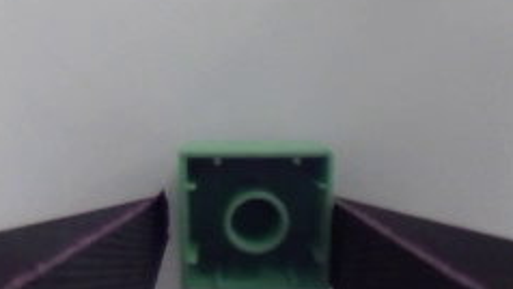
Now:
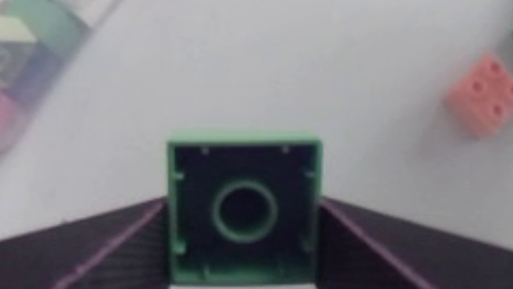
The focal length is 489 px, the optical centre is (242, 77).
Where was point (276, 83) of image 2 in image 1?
out of view
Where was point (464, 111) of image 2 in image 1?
out of view
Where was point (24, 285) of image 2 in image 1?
on the gripper
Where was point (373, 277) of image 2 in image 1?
on the gripper
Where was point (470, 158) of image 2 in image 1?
out of view
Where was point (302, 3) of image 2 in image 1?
out of view
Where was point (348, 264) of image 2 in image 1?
on the gripper
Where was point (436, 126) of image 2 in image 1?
out of view
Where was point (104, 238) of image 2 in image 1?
on the gripper
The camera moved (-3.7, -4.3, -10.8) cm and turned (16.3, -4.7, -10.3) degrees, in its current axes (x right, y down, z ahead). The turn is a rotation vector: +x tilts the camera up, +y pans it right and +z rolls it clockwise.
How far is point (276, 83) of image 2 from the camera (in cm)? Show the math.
In image 1: out of view, so can't triangulate
Depth by eye ≈ 25.0 cm
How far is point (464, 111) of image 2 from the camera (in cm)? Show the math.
In image 1: out of view, so can't triangulate
Depth by eye ≈ 22.9 cm
